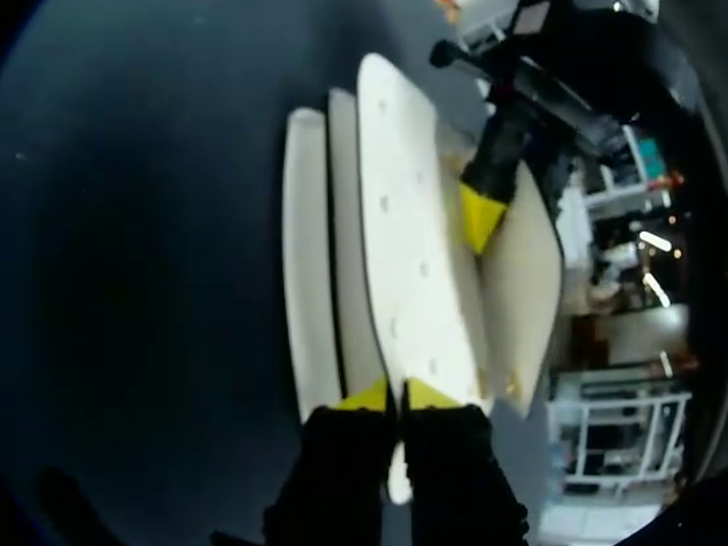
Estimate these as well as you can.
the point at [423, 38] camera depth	30 cm
